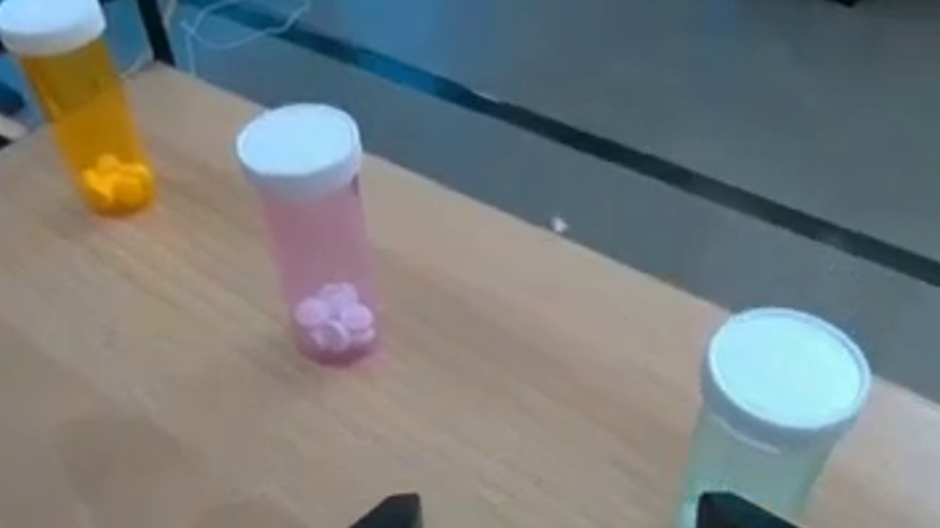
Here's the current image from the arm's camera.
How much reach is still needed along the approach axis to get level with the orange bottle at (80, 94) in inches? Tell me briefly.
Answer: The orange bottle at (80, 94): 6.1 in.
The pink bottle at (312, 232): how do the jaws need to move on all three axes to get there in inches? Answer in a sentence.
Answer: Go 2.0 in to the left, 0.7 in up and 3.9 in forward.
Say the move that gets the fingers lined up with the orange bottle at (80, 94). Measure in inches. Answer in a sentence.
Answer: Move 4.9 in to the left and 1.8 in up.
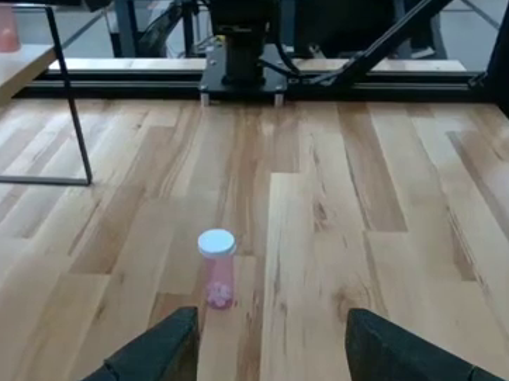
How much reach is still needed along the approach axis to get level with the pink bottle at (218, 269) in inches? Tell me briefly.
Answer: The pink bottle at (218, 269): 8.4 in.
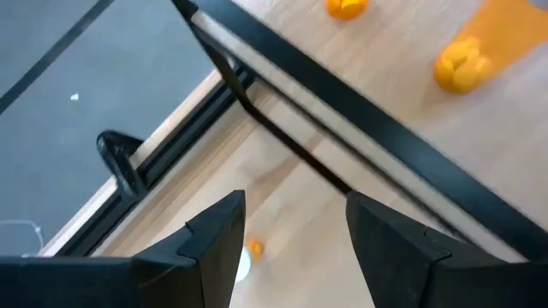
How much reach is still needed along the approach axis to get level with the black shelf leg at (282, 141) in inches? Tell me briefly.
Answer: The black shelf leg at (282, 141): 6.9 in.
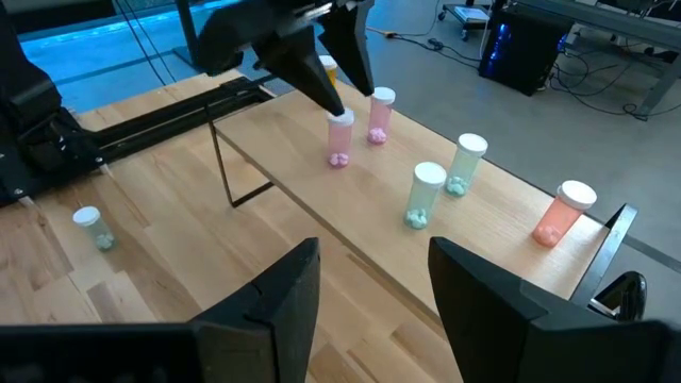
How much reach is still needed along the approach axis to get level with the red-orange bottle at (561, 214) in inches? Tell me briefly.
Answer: The red-orange bottle at (561, 214): 6.7 in.
